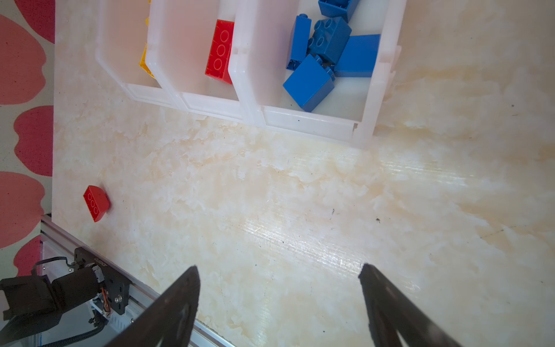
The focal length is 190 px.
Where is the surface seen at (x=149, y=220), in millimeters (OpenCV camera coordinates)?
(-241, 94, 357)

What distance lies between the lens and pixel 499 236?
0.165 meters

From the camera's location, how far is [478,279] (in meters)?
0.172

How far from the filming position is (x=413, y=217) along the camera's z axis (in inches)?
7.46

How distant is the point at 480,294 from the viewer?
0.171 m

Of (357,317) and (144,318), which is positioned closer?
(144,318)

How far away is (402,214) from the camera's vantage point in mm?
193

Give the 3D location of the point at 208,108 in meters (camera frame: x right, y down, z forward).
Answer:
(-0.089, -0.068, 0.242)

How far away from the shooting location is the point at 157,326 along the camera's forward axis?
0.216 feet

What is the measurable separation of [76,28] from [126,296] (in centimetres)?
55.6

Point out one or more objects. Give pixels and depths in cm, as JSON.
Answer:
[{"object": "counter", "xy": [300, 195], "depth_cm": 23.6}, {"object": "blue bin", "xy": [375, 96], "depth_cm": 13.6}]

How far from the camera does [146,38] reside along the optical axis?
0.307 m

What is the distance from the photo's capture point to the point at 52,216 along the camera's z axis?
20.53 inches

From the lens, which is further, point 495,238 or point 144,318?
point 495,238

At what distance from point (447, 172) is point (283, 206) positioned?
169mm

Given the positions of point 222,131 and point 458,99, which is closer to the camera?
point 458,99

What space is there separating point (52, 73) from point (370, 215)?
806 mm

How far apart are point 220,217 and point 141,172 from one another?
19.4cm
